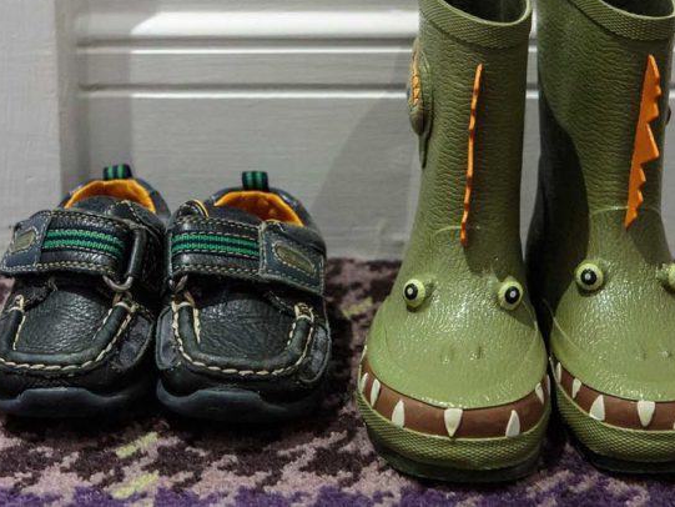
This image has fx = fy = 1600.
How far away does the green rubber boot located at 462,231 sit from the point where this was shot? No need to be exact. 25 in
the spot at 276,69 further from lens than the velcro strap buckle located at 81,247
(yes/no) yes
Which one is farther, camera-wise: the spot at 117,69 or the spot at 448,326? the spot at 117,69
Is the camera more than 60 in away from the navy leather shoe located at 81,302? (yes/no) no
